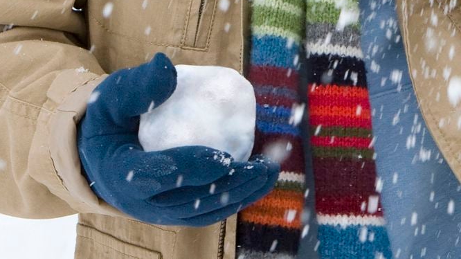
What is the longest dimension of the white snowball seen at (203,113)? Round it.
About 10 cm.
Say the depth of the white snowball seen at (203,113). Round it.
About 66 cm.
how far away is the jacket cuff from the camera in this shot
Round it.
About 69 cm.
